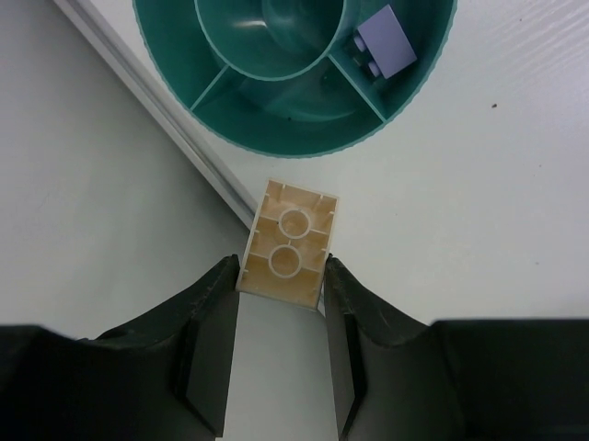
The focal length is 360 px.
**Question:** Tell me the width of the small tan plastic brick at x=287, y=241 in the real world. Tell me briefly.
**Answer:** Maybe 3.1 centimetres.

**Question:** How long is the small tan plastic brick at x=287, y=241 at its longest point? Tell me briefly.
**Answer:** Best guess, 4.5 centimetres.

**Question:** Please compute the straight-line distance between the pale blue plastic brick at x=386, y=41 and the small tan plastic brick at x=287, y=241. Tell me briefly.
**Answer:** Somewhere around 12.3 centimetres.

